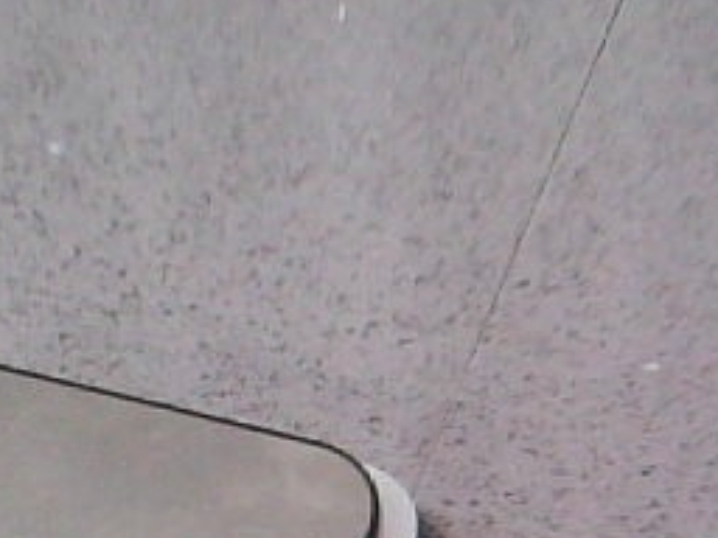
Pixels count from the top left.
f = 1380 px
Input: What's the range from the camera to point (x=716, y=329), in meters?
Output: About 0.404 meters
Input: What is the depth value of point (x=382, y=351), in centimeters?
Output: About 40.1 centimeters
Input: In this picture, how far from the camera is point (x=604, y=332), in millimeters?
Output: About 405 millimeters
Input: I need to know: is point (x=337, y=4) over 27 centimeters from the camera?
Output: Yes
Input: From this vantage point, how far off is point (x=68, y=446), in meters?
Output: About 0.330 meters
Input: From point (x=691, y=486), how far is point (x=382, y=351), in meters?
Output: About 0.097 meters
